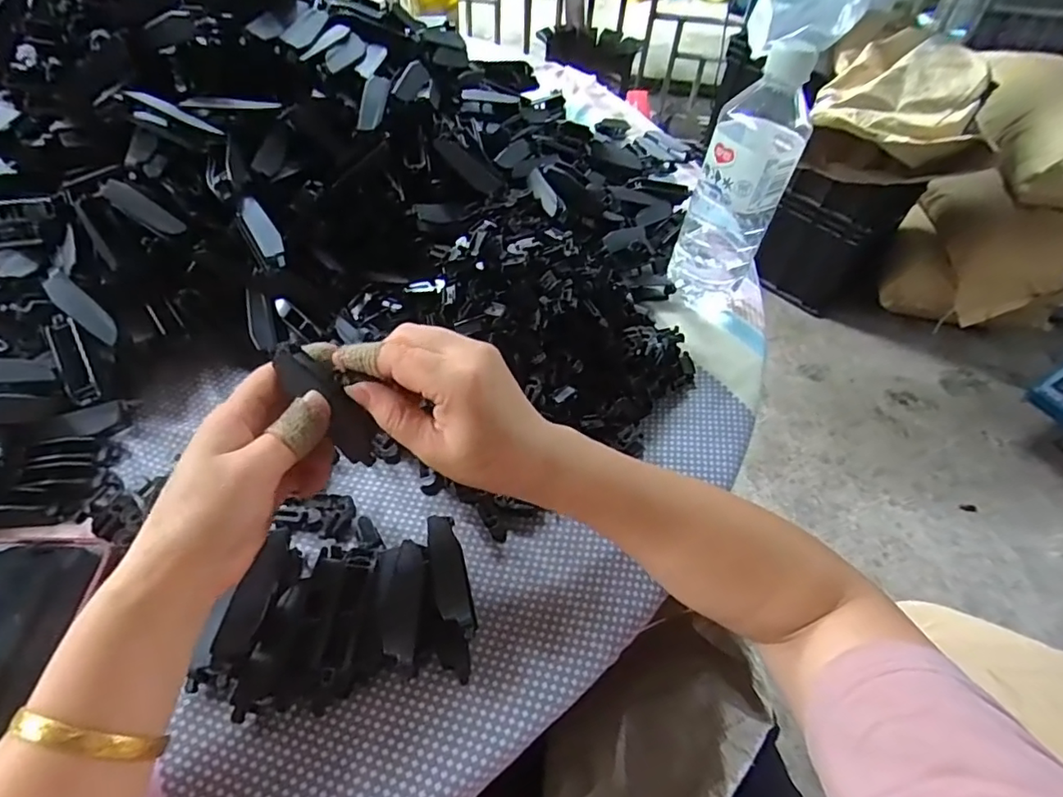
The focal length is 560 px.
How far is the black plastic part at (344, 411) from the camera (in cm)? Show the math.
Edges: (275, 353), (375, 460)
True span ≈ 7.7 cm
Span in the image = √((375 - 275)² + (460 - 353)²) = 146 px
Distance from the camera = focal length × true span / span in the image = 560 × 7.7 / 146 = 29.5 cm
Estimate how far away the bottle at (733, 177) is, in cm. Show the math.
Edges: (796, 49), (689, 301)
True span ≈ 22.4 cm
Span in the image = √((796 - 689)² + (301 - 49)²) = 274 px
Distance from the camera = focal length × true span / span in the image = 560 × 22.4 / 274 = 45.8 cm
